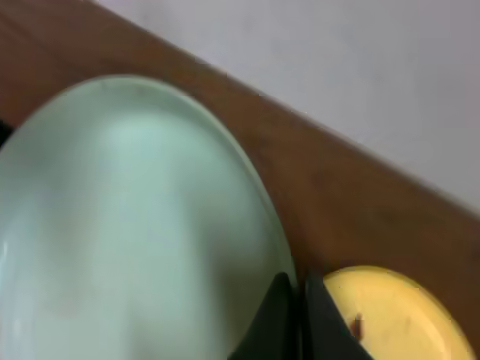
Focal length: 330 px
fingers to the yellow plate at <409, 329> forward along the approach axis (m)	0.136
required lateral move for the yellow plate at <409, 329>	right
